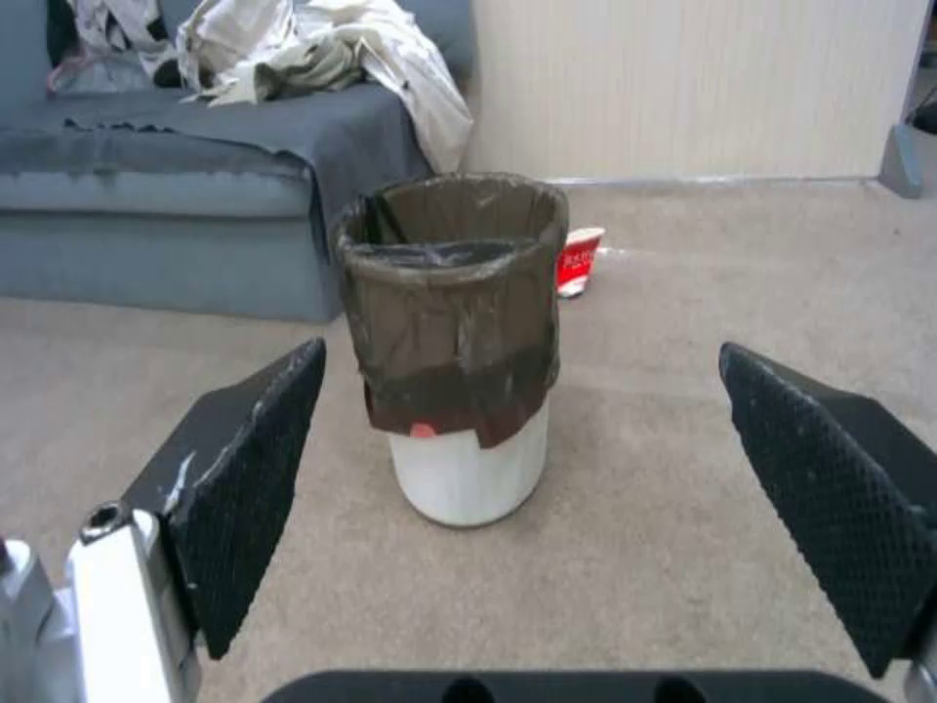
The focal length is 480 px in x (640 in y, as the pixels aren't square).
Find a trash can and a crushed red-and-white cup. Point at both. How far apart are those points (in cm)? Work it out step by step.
Trash can: pixel (447, 257), depth ≈ 40.5 cm
Crushed red-and-white cup: pixel (577, 257), depth ≈ 92.0 cm
Gap across the image ≈ 23.7 cm
Depth gap = 92.0 - 40.5 = 51.5 cm
Distance = √(gap across the image² + depth gap²) = √(23.7² + 51.5²) = 56.7 cm
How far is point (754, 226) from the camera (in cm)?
110.1
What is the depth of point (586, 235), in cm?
91.6
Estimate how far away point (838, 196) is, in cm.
118.6
